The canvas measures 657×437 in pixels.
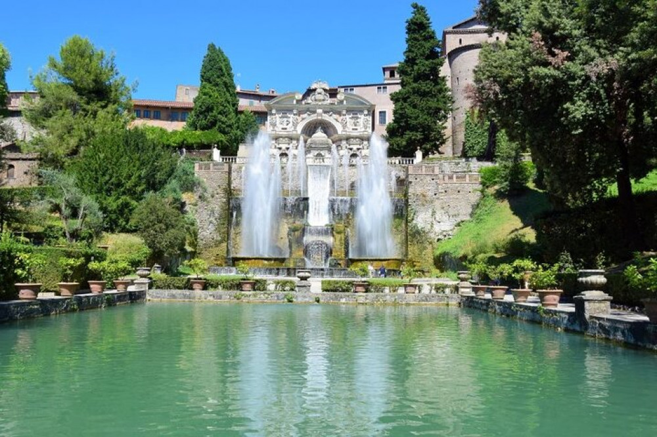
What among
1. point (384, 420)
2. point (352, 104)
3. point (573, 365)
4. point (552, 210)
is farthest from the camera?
point (352, 104)

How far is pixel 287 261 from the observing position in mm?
36500

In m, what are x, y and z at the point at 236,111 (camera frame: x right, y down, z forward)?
(-9.04, -10.53, 62.66)

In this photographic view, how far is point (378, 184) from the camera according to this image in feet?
146

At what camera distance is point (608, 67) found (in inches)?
761

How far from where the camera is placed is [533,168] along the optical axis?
140ft

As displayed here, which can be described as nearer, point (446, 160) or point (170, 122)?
point (446, 160)

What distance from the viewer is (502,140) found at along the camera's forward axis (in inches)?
1781

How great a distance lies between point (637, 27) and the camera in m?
17.8

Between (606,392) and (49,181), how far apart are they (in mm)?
38250

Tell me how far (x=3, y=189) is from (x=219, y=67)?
27.0 meters

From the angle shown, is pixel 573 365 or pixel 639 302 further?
pixel 639 302

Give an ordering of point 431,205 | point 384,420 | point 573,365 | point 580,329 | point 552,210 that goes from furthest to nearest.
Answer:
point 431,205 > point 552,210 > point 580,329 > point 573,365 > point 384,420

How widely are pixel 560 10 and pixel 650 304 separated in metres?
13.3

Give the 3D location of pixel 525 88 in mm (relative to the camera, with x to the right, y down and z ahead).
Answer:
(6893, -4553, 22172)

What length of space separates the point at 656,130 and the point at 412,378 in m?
16.1

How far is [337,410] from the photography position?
23.7 feet

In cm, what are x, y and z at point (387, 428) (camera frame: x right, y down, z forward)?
(60, 214, 645)

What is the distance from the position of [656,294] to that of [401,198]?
96.1 ft

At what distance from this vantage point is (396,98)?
51812 mm

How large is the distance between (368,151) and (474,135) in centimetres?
956

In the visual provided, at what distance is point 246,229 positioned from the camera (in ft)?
139
